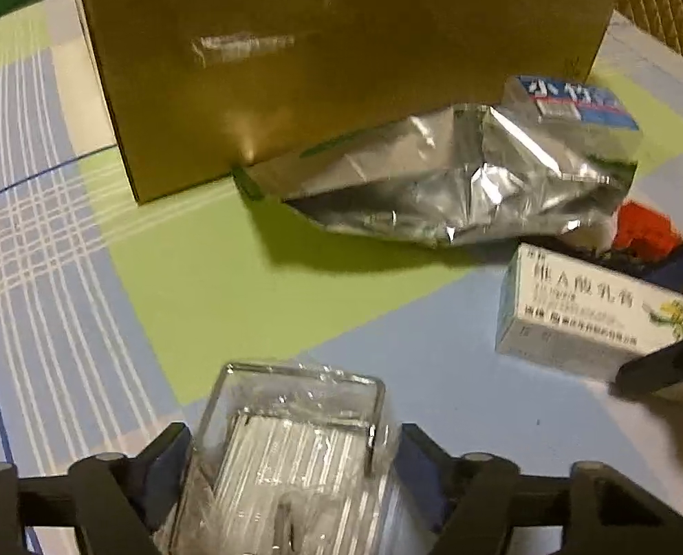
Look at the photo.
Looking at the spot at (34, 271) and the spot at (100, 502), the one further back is the spot at (34, 271).
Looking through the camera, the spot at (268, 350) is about 20.1 centimetres away.
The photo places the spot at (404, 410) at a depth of 19.0 centimetres.
